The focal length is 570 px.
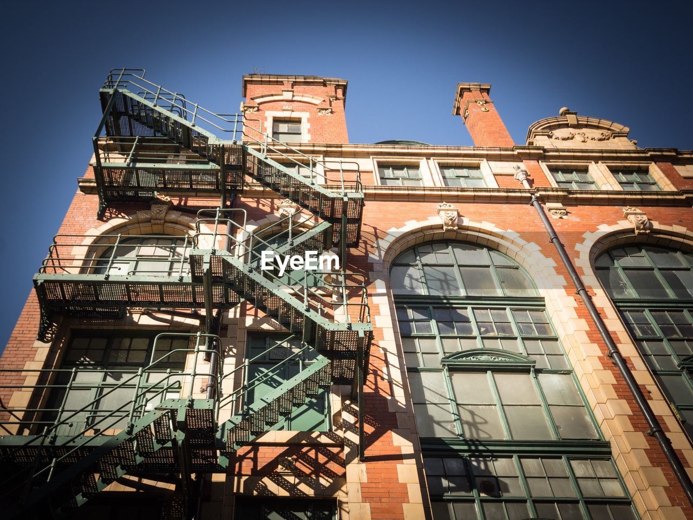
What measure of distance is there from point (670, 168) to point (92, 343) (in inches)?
773

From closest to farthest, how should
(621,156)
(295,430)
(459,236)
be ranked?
(295,430)
(459,236)
(621,156)

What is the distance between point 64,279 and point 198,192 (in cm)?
514

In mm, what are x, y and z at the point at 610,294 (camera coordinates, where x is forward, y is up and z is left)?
(15977, -960, -7386)

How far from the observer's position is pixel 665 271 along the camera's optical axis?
16.9 meters

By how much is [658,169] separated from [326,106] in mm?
12317

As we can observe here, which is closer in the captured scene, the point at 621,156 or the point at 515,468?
the point at 515,468

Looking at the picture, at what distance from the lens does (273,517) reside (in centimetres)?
1041

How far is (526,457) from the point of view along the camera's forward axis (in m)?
11.9

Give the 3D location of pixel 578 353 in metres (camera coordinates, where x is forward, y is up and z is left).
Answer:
(13.76, -2.26, -5.58)

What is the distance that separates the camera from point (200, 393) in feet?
39.2

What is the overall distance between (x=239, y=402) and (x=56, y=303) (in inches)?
182

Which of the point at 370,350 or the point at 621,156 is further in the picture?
the point at 621,156

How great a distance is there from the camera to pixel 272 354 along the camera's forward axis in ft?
43.1

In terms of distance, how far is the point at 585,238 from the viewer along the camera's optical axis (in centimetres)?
1720

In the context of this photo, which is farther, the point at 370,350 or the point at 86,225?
the point at 86,225

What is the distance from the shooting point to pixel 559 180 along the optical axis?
65.7 feet

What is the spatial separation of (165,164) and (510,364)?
34.1 ft

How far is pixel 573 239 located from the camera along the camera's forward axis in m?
17.1

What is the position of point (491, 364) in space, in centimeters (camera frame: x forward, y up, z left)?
(1353, -246, -344)

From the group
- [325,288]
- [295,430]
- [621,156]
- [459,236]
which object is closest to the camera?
[295,430]

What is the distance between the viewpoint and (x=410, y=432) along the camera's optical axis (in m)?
11.6

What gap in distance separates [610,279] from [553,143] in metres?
7.37
